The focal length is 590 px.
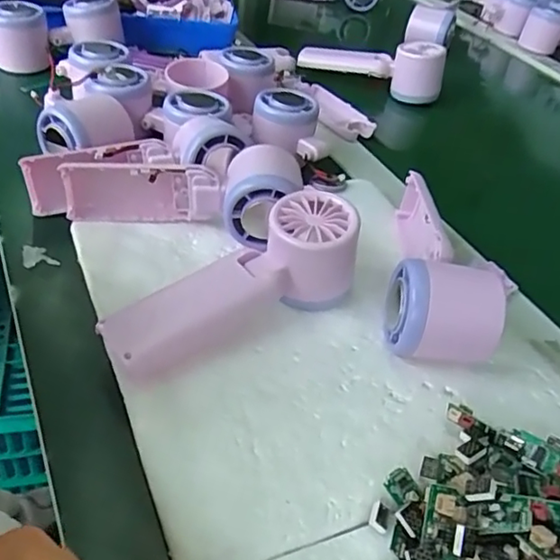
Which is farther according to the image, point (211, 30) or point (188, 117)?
point (211, 30)

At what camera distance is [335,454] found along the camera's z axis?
0.29 m

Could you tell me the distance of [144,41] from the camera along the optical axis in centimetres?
66.4

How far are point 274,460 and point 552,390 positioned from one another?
17.3cm

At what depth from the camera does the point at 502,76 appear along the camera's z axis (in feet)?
3.06

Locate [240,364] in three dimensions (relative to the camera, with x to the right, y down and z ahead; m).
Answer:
(-0.022, 0.048, 0.329)

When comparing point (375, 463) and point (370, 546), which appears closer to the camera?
point (370, 546)

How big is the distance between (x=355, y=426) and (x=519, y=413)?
0.10 meters

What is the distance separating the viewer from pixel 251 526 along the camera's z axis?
0.26 m

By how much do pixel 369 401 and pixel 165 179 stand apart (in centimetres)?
20.3

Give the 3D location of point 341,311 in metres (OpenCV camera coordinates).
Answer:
(0.039, 0.020, 0.377)

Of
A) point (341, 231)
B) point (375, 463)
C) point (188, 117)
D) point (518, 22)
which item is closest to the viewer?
point (375, 463)

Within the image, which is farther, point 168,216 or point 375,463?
point 168,216

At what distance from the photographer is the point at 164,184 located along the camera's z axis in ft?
1.33

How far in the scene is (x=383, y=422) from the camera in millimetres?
313

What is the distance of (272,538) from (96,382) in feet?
1.60

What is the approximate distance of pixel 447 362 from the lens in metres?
0.35

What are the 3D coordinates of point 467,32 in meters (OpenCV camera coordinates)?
(0.293, -0.388, 0.940)

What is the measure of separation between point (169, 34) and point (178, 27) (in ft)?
0.04

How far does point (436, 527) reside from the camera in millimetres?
252

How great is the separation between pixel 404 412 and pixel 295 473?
0.07 meters

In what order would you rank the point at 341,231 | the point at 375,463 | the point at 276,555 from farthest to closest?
the point at 341,231, the point at 375,463, the point at 276,555

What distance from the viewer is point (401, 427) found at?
31.3 cm
